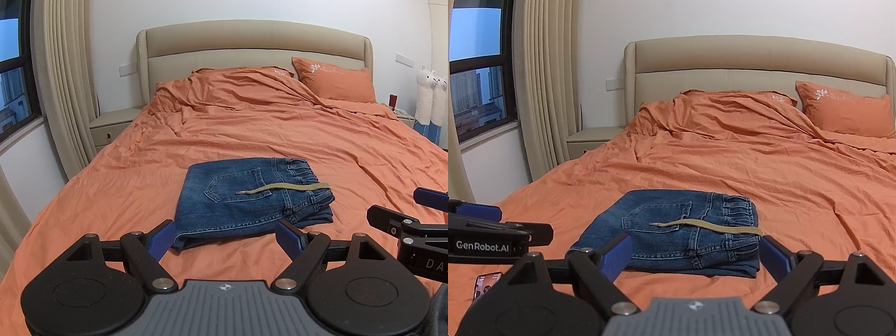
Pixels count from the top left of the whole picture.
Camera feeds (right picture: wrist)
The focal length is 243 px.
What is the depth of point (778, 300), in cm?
6.1
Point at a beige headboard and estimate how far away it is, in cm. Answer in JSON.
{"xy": [758, 59], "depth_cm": 137.7}
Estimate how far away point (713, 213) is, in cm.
49.3
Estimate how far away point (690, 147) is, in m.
0.995
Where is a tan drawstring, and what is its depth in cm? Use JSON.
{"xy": [709, 226], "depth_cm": 43.3}
